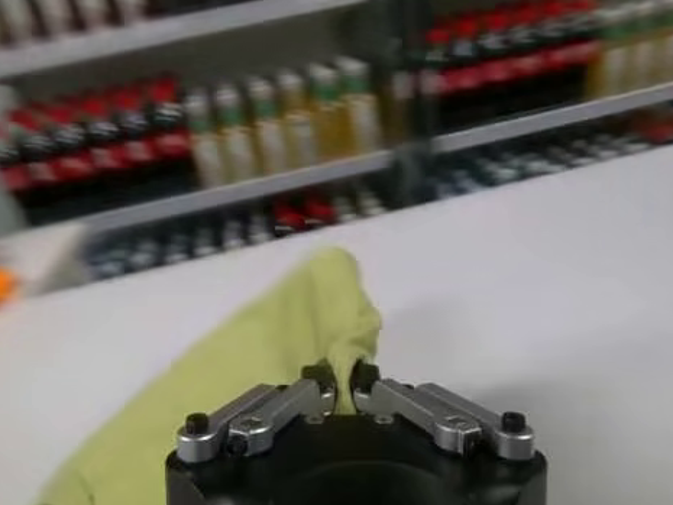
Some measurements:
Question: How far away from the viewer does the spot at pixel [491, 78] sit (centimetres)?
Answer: About 108.7 centimetres.

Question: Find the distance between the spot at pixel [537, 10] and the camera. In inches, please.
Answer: About 43.5 inches.

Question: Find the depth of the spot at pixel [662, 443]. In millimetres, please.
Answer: About 301 millimetres.

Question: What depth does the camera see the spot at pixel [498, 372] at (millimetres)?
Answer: About 374 millimetres.

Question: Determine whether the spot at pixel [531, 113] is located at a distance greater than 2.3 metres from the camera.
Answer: No.

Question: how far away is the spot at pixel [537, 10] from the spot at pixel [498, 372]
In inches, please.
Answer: About 40.6 inches.

